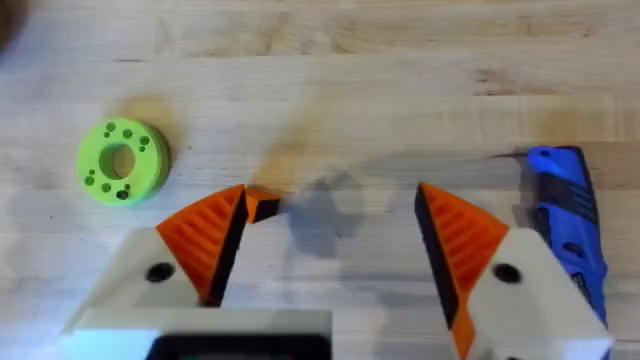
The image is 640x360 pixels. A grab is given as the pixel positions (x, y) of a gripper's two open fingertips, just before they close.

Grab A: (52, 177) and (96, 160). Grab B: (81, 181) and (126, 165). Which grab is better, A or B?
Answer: B

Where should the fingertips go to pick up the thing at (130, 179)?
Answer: [[127, 160], [134, 110]]

